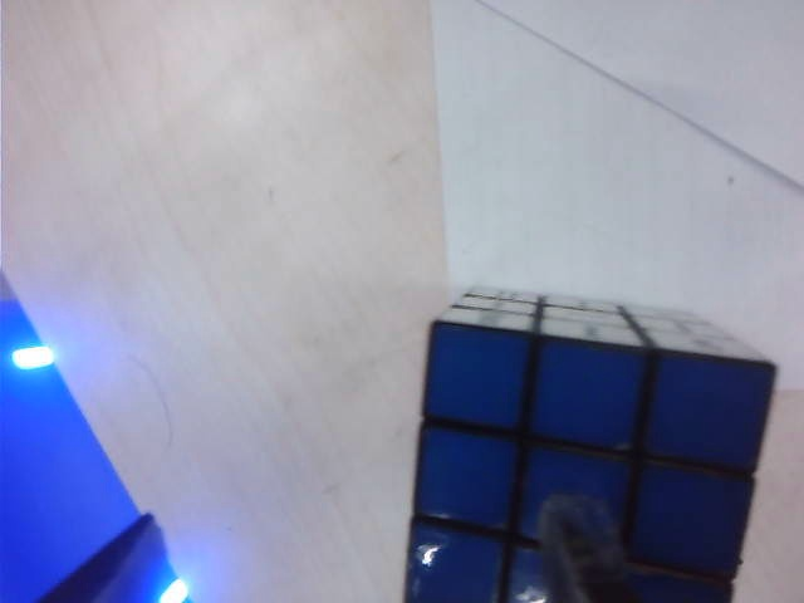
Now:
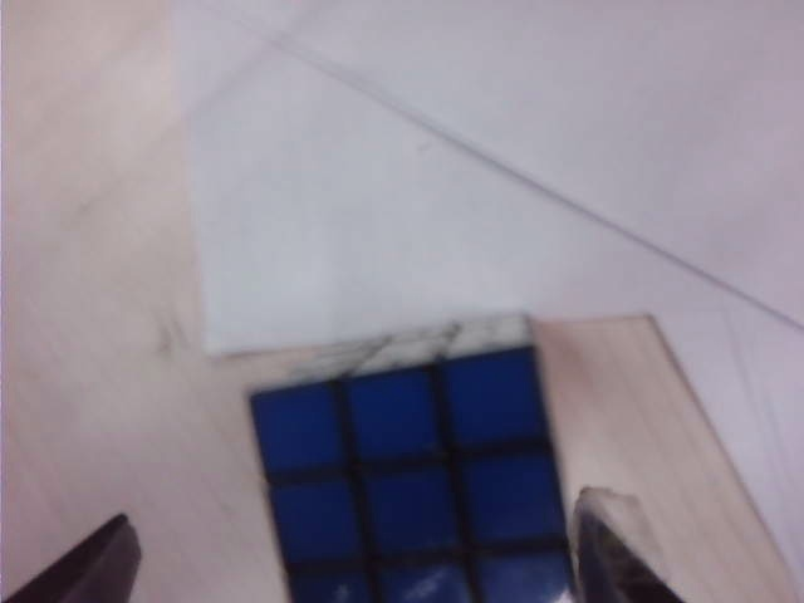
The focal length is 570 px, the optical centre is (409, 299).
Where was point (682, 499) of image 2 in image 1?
out of view
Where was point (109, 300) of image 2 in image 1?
[384, 266]
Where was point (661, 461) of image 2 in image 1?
out of view
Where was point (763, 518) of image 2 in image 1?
out of view
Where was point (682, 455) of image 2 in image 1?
out of view
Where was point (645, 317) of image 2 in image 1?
out of view
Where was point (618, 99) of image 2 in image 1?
out of view
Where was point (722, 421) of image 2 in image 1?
out of view
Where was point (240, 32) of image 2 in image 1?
out of view
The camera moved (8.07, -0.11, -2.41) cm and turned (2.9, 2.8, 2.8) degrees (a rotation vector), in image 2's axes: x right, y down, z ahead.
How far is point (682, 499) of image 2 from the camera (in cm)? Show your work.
In image 1: out of view, so can't triangulate
Depth by eye ≈ 16.2 cm
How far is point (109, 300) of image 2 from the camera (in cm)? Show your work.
In image 1: (384, 266)
Lens distortion: small
Corrected for the turn = (384, 266) rotated by (-2.9, -2.8, -2.8) degrees = (355, 297)
Parallax in x = 355 - 109 = 246 px
Pixels from centre = 355 - 409 = -54 px
Depth = (focal length * move right - pixels from centre * move ahead) / parallax = (570 * 8.07 - (-54) * (-2.41)) / 246 = (4599.9 - 130.14) / 246 = 4469.76 / 246 = 18.2 cm
